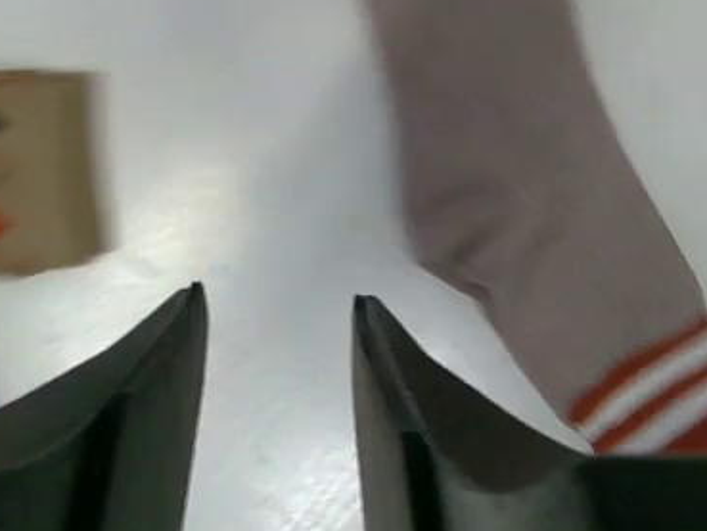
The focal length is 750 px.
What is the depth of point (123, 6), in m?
0.297
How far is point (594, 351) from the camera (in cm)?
31.2
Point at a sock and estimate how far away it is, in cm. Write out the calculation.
Pixel: (529, 209)
Opposite edges: (404, 201), (607, 120)
Apparent size = √((607 − 404)² + (201 − 120)²) = 219 px
True size ≈ 9.0 cm
Distance = focal length × true size ÷ apparent size = 750 × 9.0 ÷ 219 = 30.8 cm
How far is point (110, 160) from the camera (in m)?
0.302
